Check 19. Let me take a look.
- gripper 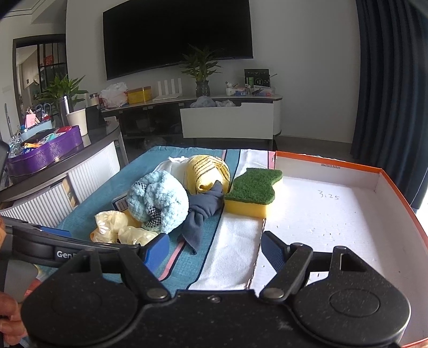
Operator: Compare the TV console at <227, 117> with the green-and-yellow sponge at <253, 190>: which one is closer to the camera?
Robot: The green-and-yellow sponge.
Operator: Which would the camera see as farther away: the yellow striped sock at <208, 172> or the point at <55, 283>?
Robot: The yellow striped sock at <208, 172>.
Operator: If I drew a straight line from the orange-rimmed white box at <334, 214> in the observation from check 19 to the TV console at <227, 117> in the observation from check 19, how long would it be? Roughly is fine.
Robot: 103 cm.
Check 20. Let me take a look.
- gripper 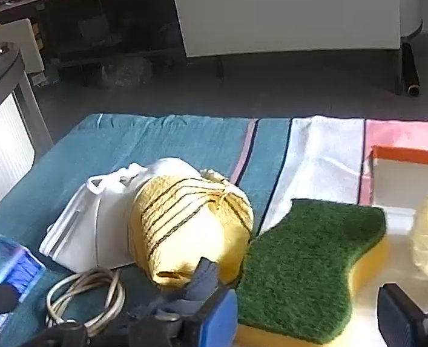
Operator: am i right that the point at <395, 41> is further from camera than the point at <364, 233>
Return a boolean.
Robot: True
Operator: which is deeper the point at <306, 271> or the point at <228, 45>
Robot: The point at <228, 45>.
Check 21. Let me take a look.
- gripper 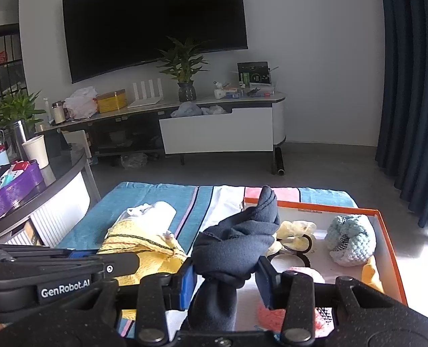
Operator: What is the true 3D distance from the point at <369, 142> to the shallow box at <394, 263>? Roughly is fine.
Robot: 157 cm.
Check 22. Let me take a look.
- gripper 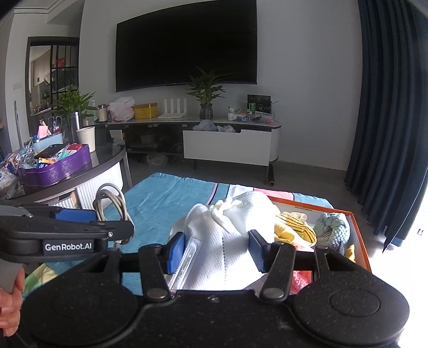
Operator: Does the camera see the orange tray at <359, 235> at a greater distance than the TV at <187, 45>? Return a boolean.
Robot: False
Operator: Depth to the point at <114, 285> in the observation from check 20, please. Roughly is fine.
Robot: 27 cm.
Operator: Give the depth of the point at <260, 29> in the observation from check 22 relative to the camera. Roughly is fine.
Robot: 120 cm.
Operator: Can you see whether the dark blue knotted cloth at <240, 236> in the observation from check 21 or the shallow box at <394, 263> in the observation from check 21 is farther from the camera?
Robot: The shallow box.
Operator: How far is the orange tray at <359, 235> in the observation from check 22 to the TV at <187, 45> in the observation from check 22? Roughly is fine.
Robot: 171 cm.
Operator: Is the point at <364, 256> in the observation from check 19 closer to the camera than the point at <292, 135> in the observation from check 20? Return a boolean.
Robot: True
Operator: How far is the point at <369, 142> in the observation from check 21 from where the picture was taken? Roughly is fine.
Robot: 151 cm.
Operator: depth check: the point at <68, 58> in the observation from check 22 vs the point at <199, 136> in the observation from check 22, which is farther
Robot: The point at <68, 58> in the observation from check 22.
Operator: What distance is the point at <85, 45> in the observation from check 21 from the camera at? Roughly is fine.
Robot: 155 cm.
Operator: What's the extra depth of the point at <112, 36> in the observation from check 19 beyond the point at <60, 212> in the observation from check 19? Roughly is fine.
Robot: 83 cm.
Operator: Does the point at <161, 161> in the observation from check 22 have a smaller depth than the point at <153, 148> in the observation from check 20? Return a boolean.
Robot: False
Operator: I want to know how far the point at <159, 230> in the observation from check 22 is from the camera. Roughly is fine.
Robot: 40 cm.
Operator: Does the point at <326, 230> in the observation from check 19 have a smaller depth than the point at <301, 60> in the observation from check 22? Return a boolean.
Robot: True
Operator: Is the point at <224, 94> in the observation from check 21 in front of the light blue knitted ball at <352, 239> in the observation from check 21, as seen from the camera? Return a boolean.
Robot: False
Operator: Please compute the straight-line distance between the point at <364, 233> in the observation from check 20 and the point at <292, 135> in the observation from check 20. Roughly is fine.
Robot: 18 cm.
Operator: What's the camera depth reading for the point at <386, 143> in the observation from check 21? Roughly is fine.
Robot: 124 cm.
